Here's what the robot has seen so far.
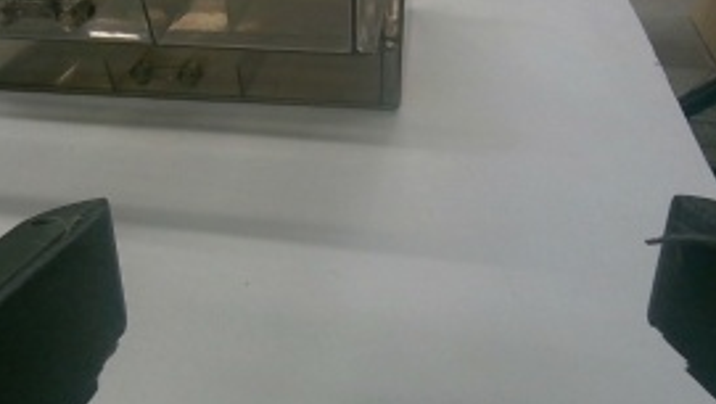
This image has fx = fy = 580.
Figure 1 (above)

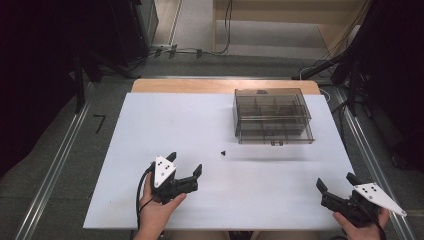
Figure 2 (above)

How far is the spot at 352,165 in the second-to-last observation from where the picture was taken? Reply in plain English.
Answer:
Its depth is about 25.9 cm.
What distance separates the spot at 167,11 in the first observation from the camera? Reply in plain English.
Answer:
Around 19.5 cm.
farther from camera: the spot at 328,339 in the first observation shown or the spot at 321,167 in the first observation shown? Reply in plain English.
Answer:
the spot at 321,167 in the first observation shown
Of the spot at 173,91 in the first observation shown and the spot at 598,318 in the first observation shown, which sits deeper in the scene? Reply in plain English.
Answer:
Probably the spot at 173,91 in the first observation shown.
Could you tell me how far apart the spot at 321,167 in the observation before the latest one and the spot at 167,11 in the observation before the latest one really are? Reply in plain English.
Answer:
approx 9.3 cm
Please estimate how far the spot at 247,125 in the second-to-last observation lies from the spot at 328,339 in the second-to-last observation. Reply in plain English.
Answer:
The distance is about 13.6 cm.
